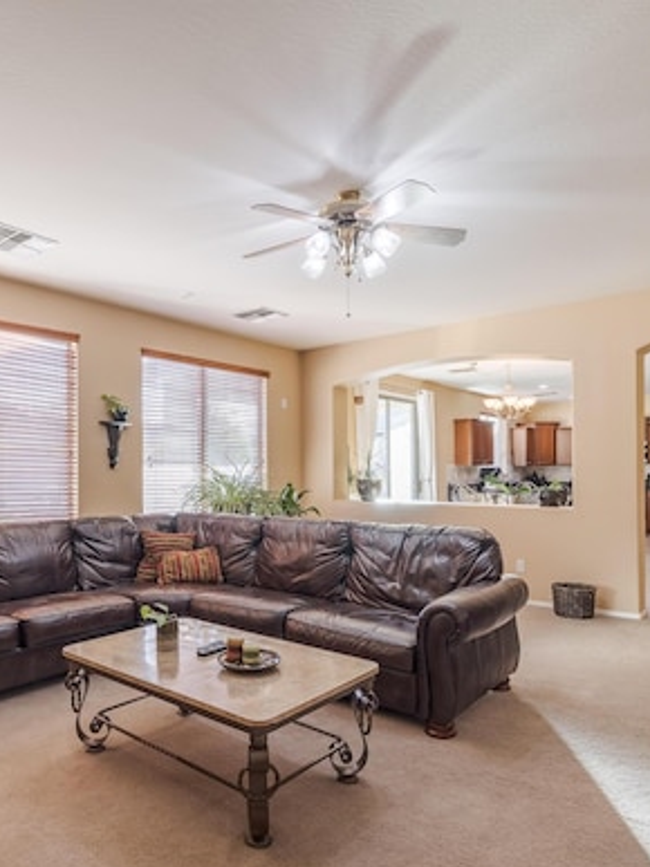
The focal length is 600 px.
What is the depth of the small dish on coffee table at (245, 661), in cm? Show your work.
Endpoints: (218, 662), (280, 660)
Real size ≈ 26.5 cm
Apparent size = √((280 − 218)² + (662 − 660)²) = 62 px
Distance from the camera = focal length × real size ÷ apparent size = 600 × 26.5 ÷ 62 = 256.5 cm
